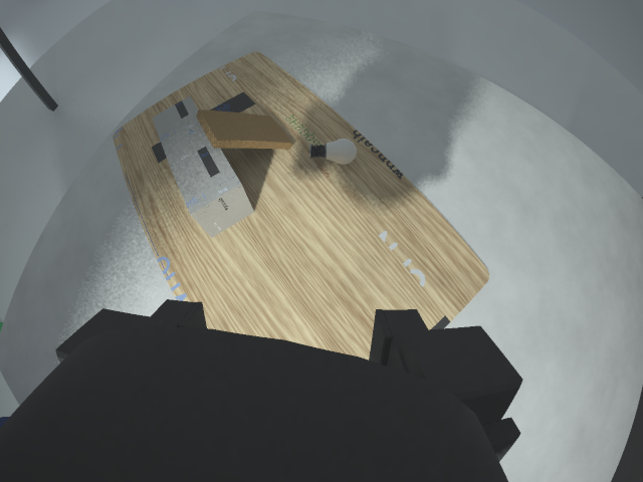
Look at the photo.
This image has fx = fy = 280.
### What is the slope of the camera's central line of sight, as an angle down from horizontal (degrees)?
Approx. 70°.

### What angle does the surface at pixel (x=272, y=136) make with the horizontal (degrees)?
Approx. 38°.

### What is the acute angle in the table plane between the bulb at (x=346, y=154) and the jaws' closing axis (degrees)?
Approx. 1°.

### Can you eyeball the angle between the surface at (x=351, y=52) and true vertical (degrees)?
Approx. 90°.

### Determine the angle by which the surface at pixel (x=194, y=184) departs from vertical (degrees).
Approx. 90°.

